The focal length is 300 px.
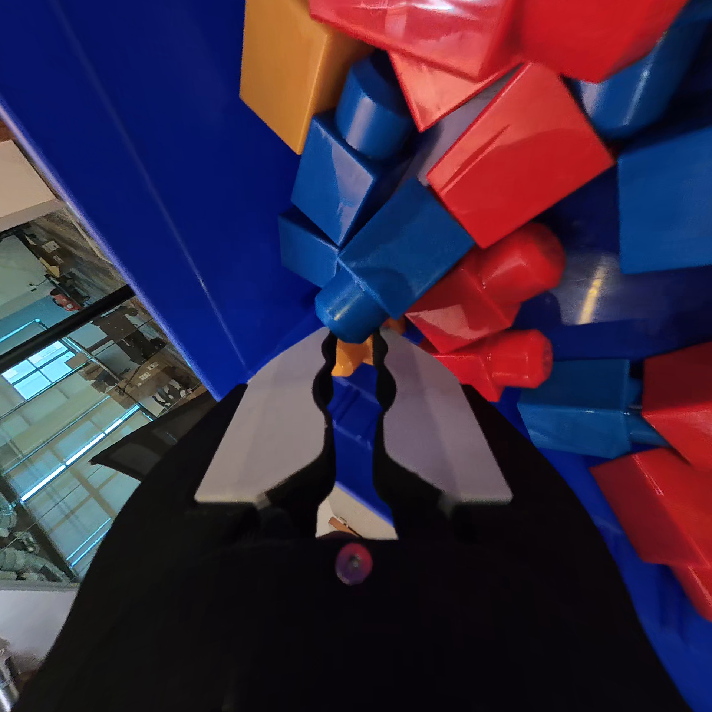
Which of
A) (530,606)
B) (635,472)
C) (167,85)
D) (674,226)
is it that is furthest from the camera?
(635,472)

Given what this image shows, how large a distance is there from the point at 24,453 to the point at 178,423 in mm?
6054

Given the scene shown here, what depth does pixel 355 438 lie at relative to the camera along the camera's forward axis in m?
0.166

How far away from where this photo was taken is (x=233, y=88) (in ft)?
0.375

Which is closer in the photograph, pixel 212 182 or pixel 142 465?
pixel 212 182

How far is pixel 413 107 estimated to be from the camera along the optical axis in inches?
3.36

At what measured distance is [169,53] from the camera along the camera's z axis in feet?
0.315

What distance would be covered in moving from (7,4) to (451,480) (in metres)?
0.151

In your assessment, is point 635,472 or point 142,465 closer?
point 635,472

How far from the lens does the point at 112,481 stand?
4578 millimetres

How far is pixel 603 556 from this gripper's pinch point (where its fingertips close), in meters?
0.110

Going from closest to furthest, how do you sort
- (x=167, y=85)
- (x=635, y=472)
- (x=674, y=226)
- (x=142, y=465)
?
(x=674, y=226), (x=167, y=85), (x=635, y=472), (x=142, y=465)

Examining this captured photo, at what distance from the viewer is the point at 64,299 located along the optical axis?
178.33 inches

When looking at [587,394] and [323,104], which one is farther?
[587,394]

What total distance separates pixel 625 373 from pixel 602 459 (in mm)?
49

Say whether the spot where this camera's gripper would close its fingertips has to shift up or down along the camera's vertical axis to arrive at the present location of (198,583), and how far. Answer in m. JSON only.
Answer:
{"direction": "down", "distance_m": 0.046}

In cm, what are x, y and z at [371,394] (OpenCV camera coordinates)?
(0.9, 2.3, 18.0)

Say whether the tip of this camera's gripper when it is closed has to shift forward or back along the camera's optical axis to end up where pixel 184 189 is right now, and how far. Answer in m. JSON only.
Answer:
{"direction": "back", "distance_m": 0.024}

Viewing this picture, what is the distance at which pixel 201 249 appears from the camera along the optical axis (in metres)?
0.135

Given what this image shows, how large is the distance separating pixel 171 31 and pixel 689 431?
21.4 centimetres

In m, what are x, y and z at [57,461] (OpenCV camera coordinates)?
(-4.614, 1.635, 4.615)

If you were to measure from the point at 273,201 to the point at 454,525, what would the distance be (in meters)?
0.158

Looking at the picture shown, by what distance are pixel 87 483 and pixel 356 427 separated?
20.531 ft

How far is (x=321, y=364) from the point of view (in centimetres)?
10.1

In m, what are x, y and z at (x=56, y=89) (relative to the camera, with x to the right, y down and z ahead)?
(-0.082, -0.073, 0.082)

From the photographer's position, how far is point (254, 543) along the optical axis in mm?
52

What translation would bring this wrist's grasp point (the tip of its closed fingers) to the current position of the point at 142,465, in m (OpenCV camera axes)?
(-0.557, 0.297, 0.638)
